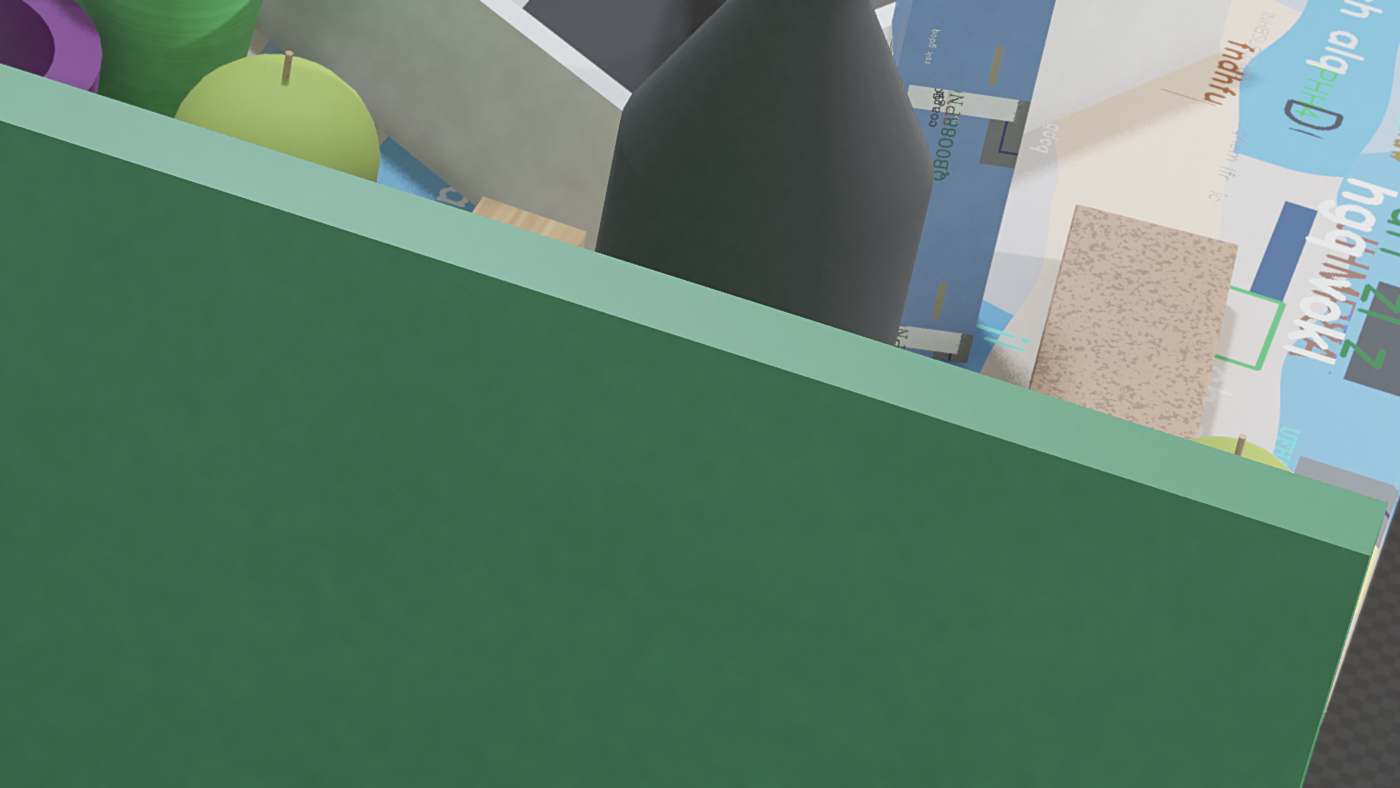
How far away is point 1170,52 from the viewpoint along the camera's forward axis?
2.12m

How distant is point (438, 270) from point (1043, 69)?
2.626 feet

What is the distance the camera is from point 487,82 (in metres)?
1.96

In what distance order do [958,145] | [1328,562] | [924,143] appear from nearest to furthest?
[1328,562]
[924,143]
[958,145]

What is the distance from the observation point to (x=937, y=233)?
6.343ft

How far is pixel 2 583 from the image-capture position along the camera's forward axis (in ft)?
4.51

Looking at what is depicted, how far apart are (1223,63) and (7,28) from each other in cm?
45.0

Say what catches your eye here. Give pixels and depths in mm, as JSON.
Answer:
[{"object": "box", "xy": [1135, 320], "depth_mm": 1959}]

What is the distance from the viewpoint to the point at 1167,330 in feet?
6.42

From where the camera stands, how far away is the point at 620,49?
2.06 metres

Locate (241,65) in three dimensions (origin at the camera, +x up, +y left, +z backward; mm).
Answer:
(106, 148, -1925)

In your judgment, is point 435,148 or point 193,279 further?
point 435,148

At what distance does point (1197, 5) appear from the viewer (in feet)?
6.93

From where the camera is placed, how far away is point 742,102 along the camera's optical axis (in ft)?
5.24

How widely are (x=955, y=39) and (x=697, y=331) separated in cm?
61.9

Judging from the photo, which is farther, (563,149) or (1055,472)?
(563,149)

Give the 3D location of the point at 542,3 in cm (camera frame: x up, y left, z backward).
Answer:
(13.6, 5.5, -207.2)

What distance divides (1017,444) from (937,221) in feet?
2.18
